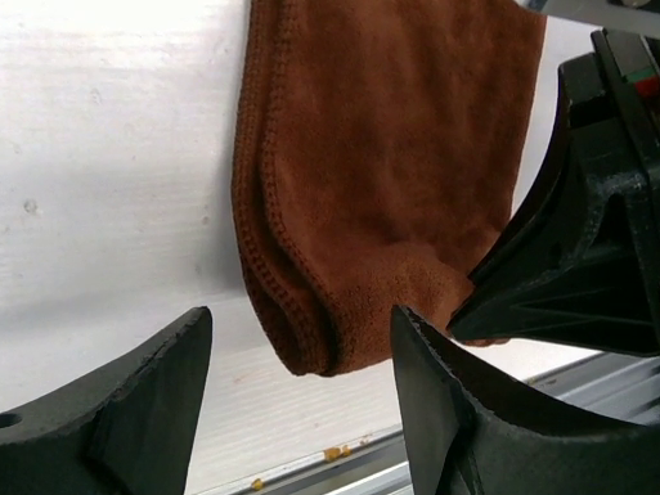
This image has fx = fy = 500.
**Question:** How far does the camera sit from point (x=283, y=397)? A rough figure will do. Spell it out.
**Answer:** two hundred fifty-two millimetres

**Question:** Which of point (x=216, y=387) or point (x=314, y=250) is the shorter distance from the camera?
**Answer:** point (x=314, y=250)

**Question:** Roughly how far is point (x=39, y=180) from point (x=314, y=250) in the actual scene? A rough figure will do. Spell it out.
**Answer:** one hundred six millimetres

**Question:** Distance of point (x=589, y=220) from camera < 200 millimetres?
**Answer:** yes

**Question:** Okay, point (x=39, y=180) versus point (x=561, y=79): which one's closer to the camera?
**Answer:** point (x=561, y=79)

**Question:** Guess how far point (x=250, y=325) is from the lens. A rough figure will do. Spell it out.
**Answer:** two hundred thirty-four millimetres

